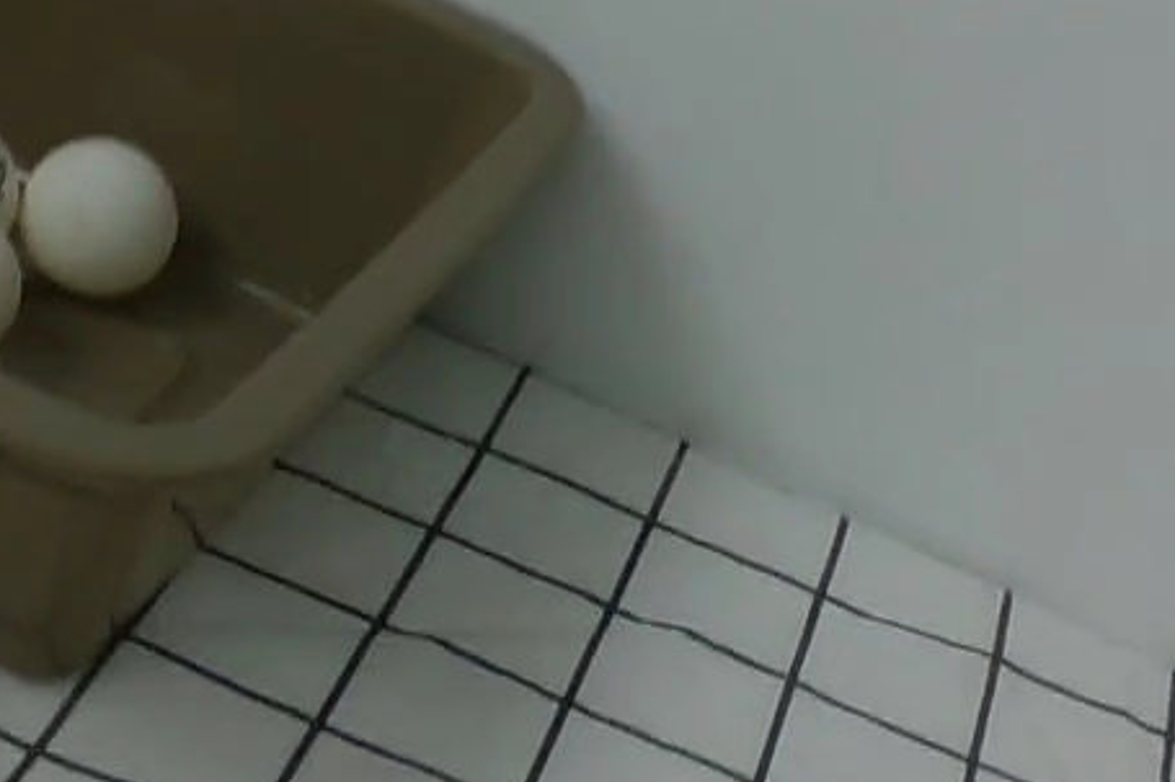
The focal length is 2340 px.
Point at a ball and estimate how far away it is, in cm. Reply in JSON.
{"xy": [96, 194], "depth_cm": 55.9}
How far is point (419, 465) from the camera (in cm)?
60.5
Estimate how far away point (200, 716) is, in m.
0.504
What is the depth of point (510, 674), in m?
0.544
